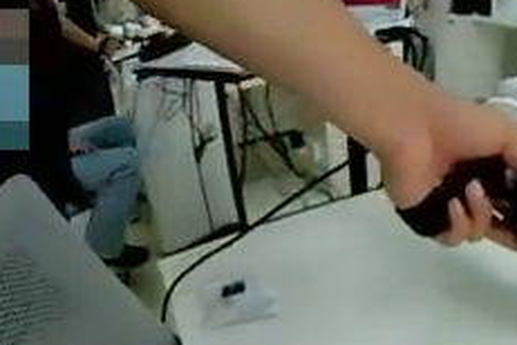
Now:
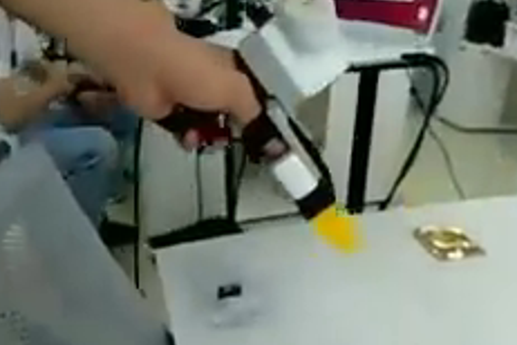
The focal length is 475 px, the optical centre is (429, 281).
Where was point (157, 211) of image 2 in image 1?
[171, 226]
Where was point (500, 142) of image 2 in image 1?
hidden
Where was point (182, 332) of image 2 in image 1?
[189, 336]
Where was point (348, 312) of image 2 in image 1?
[352, 292]
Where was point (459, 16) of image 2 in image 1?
out of view
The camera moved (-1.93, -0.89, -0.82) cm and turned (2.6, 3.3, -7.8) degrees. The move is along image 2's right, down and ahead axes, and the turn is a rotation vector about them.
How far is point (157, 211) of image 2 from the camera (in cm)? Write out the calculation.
Match in image 1: (171, 226)
Lens distortion: too large to triangulate
Depth ≈ 164.2 cm
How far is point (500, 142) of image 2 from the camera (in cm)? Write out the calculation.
Match in image 1: hidden, so can't triangulate
Depth ≈ 383.0 cm
